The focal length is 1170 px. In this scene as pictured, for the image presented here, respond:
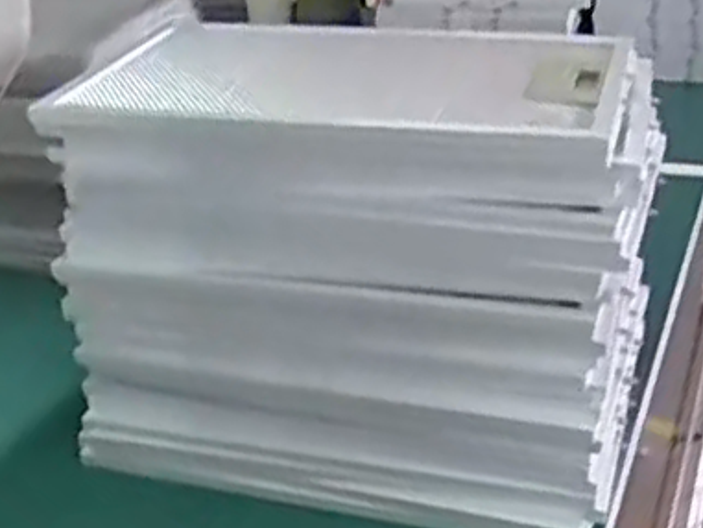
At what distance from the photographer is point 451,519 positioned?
700mm

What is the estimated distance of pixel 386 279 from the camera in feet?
2.18

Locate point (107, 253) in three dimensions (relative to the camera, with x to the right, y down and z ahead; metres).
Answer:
(-0.149, -0.006, 0.718)

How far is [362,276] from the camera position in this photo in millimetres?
667

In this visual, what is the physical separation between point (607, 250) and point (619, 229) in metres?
0.01

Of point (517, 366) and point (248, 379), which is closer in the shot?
point (517, 366)

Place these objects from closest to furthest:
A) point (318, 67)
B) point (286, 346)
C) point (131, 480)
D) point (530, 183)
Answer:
point (530, 183) < point (286, 346) < point (131, 480) < point (318, 67)

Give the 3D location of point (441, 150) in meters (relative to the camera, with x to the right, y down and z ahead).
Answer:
(0.048, -0.060, 0.620)

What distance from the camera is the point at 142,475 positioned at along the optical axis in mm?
773

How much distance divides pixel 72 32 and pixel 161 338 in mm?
536

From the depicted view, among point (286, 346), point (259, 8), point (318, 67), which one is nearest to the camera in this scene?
point (286, 346)

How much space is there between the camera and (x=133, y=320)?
73.5cm

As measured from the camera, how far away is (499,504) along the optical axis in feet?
2.25

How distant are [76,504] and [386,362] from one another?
9.03 inches

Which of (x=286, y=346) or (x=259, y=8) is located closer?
(x=286, y=346)

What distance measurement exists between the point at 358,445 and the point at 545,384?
12.6 centimetres

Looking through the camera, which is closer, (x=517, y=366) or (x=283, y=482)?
(x=517, y=366)

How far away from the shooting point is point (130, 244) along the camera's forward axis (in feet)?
2.33

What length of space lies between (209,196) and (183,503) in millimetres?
209

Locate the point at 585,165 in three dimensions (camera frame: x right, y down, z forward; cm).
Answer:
(12.1, -5.1, 60.2)

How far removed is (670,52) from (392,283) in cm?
96.4

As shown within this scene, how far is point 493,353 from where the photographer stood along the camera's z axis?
65.6cm

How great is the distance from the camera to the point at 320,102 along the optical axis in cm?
91.0
